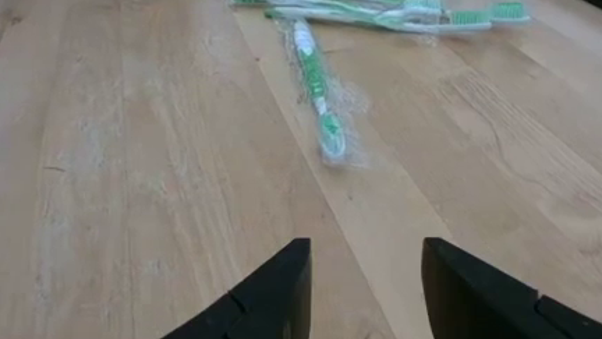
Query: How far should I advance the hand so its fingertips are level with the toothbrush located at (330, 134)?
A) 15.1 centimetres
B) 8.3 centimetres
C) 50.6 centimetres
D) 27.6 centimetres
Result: A)
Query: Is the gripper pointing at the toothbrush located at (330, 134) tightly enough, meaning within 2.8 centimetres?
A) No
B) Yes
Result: B)
